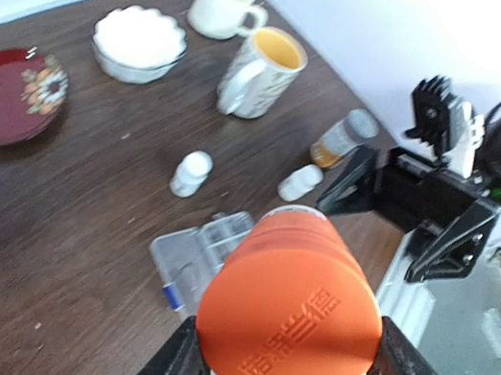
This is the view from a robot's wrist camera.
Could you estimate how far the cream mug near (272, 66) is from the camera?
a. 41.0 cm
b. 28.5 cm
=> a.
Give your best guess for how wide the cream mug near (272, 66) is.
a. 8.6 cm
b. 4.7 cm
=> a.
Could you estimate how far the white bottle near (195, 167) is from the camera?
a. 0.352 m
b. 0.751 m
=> a.
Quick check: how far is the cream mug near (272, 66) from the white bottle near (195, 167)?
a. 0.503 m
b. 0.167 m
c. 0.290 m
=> b.
